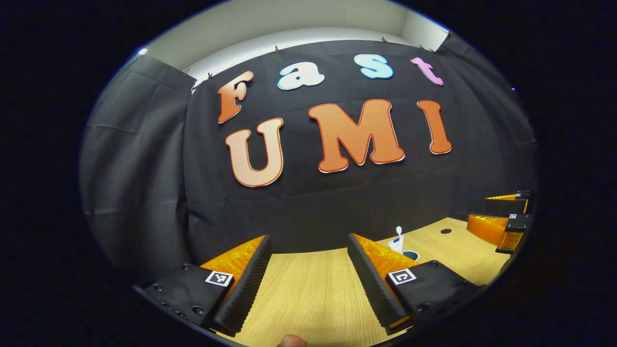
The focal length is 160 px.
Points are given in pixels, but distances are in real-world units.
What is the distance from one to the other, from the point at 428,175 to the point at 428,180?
0.061 feet

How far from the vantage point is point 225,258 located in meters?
0.092

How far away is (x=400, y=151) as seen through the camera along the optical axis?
409mm

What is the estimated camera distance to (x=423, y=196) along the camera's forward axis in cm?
38.3

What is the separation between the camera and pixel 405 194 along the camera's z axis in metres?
0.410

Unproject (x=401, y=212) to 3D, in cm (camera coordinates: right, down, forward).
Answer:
(29.1, 12.8, 40.5)

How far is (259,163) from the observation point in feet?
1.648

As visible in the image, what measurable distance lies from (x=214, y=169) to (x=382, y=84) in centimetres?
72.8

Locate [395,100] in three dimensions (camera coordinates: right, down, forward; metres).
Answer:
(0.295, -0.288, 0.398)

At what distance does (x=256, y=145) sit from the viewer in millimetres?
507

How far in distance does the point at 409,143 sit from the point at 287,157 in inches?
15.50

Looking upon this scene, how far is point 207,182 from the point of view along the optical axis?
0.527m

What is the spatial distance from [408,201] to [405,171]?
0.346ft

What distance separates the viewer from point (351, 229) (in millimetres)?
424

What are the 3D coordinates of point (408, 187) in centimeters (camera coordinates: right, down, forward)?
(31.2, 4.0, 40.9)

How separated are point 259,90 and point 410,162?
0.627m

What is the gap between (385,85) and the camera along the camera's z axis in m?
0.404

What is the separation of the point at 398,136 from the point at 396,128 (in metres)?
0.031
